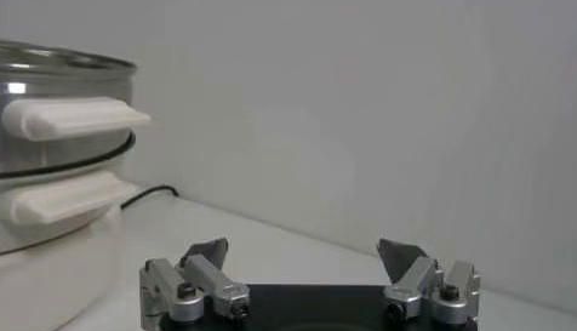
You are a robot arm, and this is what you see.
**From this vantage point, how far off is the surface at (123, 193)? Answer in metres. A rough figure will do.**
0.31

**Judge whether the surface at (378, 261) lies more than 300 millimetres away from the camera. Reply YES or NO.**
YES

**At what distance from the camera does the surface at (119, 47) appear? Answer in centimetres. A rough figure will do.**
65

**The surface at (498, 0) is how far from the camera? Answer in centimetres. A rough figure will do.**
45

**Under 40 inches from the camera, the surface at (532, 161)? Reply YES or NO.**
YES

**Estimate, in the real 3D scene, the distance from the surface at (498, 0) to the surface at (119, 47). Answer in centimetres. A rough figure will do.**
56

